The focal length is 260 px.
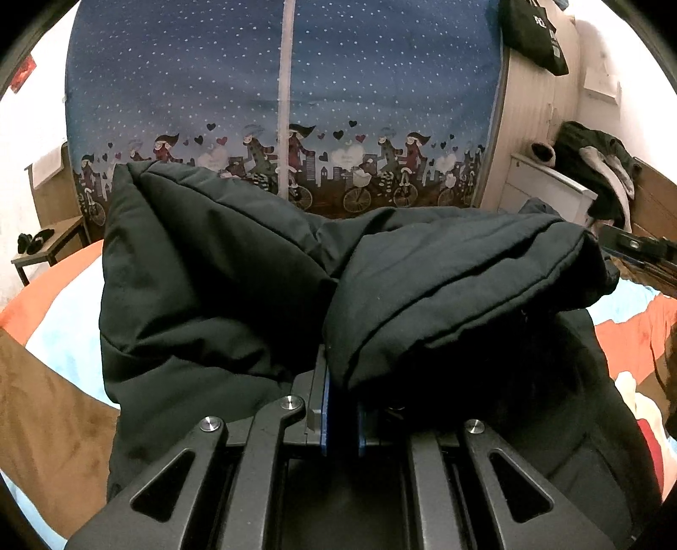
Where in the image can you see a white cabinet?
[546, 185]

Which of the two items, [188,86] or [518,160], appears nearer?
[188,86]

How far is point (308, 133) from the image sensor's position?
0.595m

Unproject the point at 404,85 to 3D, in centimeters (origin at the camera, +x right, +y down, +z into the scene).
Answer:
(18.6, -57.3, 56.4)

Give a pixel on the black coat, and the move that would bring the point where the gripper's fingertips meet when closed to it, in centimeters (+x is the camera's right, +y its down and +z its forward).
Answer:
(254, 270), offset (-5.1, -4.3, 1.8)

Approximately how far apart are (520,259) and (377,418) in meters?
0.069

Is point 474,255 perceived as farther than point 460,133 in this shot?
No

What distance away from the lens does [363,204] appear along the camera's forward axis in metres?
0.774

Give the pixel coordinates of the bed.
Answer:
(64, 330)

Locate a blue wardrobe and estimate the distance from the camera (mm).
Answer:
(288, 105), 535 mm

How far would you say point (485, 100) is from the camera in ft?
2.173

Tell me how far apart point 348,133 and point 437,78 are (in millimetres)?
357

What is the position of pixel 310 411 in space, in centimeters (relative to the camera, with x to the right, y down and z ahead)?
(-0.9, 3.9, 7.4)

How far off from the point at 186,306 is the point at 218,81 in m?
0.632

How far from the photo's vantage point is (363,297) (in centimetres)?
8.8

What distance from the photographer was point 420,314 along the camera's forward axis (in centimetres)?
6.7

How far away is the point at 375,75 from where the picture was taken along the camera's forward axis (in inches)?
21.02

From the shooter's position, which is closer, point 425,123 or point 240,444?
point 240,444

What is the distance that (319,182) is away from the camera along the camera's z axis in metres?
0.692

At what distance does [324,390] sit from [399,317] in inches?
1.45

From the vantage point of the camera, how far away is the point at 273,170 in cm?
63.3
